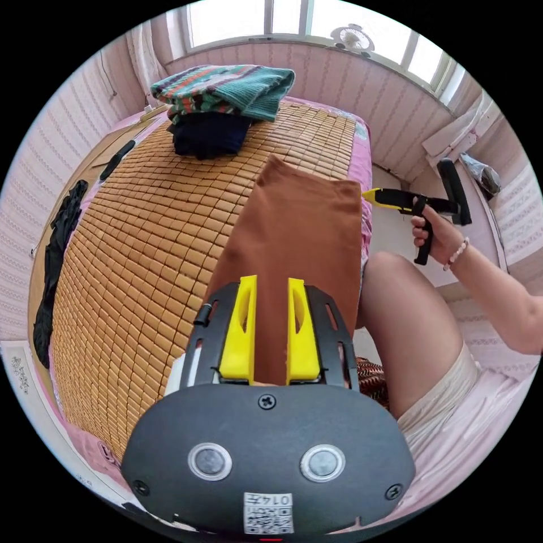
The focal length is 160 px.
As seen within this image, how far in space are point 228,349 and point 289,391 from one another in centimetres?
3.4

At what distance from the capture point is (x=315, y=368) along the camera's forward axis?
0.061 metres

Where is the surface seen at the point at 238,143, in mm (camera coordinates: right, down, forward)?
(-122, -466, 435)

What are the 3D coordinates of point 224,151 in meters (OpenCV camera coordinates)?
(-0.174, -0.442, 0.447)

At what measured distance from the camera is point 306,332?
7.8 cm

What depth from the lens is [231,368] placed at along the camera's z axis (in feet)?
0.199

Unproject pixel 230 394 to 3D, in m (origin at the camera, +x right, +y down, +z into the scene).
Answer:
(-0.016, 0.043, 0.047)

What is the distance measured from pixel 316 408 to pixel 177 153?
80.8 cm

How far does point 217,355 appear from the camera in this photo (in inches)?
2.54

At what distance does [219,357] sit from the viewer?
0.210 feet

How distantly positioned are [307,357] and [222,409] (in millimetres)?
43

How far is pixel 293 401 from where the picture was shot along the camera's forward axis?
0.149ft

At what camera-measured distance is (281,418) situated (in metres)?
0.041

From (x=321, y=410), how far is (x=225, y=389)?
35 mm

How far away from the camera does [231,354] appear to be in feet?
0.218

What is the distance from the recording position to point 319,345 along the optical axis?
7.2 centimetres
